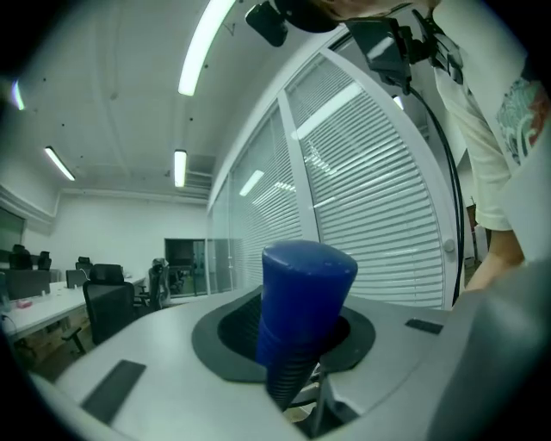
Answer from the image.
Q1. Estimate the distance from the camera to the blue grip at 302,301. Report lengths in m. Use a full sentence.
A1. The blue grip at 302,301 lies at roughly 0.06 metres from the camera.

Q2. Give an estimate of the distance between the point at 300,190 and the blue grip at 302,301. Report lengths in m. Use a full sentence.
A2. The point at 300,190 and the blue grip at 302,301 sit about 0.61 metres from each other.

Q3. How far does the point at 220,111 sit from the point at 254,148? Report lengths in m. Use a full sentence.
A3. The 3D distance between the point at 254,148 and the point at 220,111 comes to 1.83 metres.

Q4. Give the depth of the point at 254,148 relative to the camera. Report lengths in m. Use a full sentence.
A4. Measured from the camera, the point at 254,148 is 1.21 metres away.

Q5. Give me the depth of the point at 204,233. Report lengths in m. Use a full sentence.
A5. From where the picture was taken, the point at 204,233 is about 3.83 metres away.

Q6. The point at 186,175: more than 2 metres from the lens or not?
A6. Yes

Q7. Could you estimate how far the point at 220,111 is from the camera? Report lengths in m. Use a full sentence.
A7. From the viewpoint of this photo, the point at 220,111 is 1.97 metres away.

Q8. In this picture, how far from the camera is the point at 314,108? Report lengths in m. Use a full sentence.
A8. From the lens, the point at 314,108 is about 0.57 metres away.

